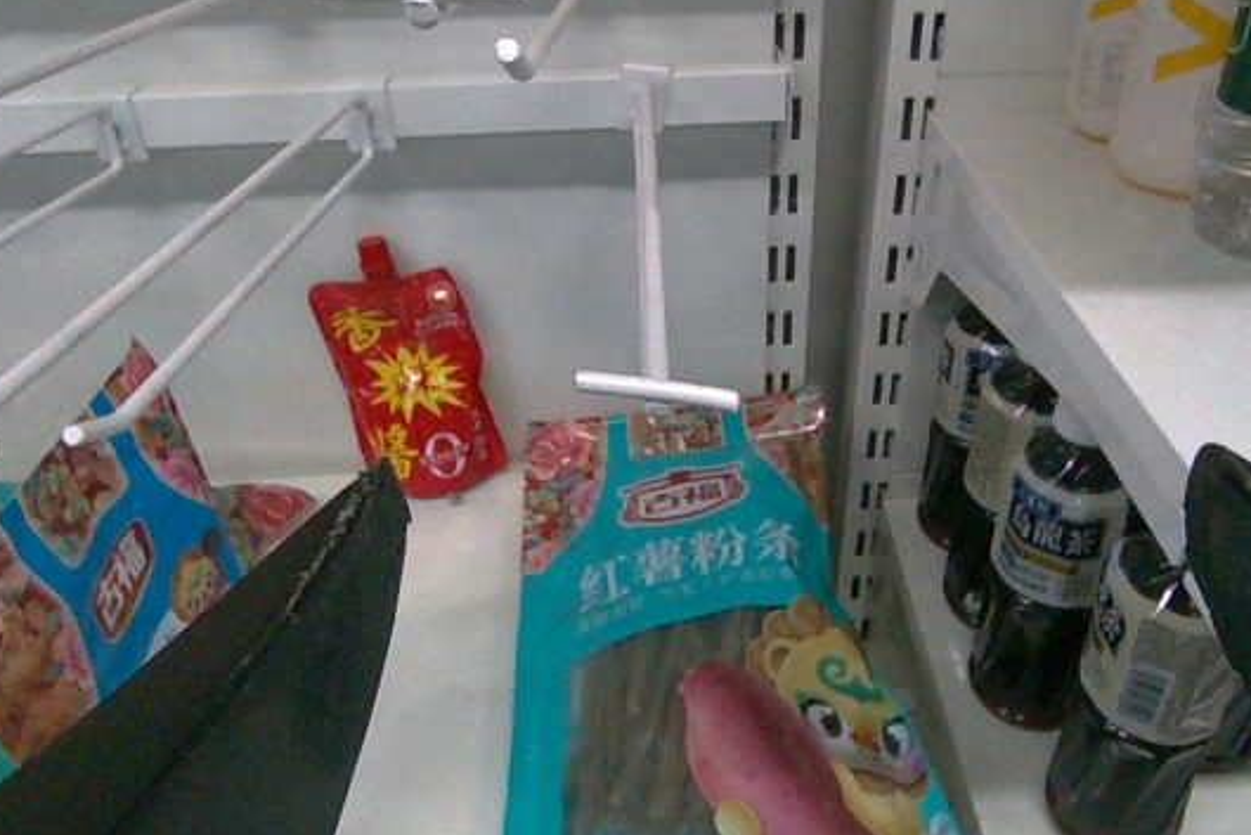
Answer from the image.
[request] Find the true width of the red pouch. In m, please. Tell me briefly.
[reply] 0.090 m, roughly.
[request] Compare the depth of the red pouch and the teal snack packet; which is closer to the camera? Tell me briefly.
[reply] Should be the teal snack packet.
